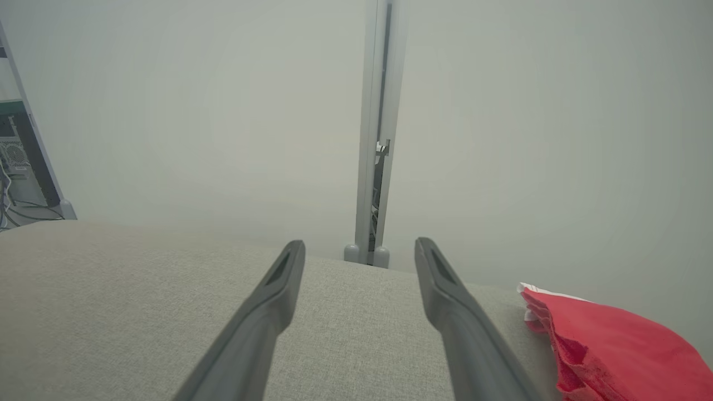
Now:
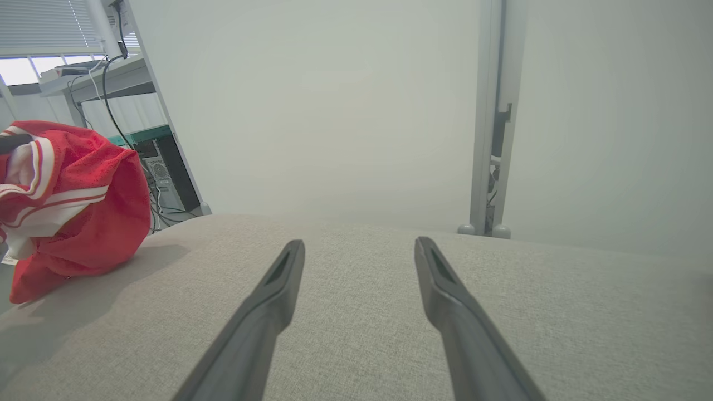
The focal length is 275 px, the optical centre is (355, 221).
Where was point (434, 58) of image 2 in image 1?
[324, 88]
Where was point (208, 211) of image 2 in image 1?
[70, 212]
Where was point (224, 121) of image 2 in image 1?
[94, 110]
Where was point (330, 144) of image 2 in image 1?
[218, 153]
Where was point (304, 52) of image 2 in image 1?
[193, 54]
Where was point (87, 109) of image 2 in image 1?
out of view
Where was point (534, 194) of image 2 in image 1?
[407, 223]
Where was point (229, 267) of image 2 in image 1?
[46, 295]
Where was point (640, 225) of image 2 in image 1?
[486, 256]
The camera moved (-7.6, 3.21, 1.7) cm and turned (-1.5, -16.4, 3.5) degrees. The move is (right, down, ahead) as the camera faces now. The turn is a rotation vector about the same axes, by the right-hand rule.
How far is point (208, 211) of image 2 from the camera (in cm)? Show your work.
In image 1: (70, 212)
Lens distortion: too large to triangulate
Depth ≈ 107.3 cm
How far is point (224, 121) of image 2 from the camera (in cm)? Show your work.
In image 1: (94, 110)
Lens distortion: too large to triangulate
Depth ≈ 83.5 cm
